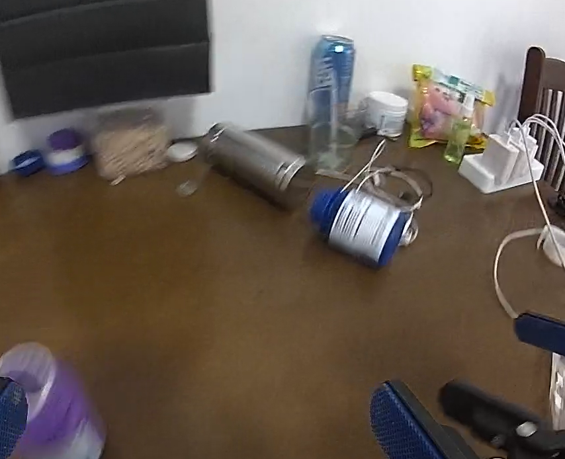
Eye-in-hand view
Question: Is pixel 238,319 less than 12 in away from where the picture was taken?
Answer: no

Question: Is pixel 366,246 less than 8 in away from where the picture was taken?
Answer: no

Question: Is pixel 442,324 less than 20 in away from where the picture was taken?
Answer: yes

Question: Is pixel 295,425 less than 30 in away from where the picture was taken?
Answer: yes

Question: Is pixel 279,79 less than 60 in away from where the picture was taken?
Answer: yes

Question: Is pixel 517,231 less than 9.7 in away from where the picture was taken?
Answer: no

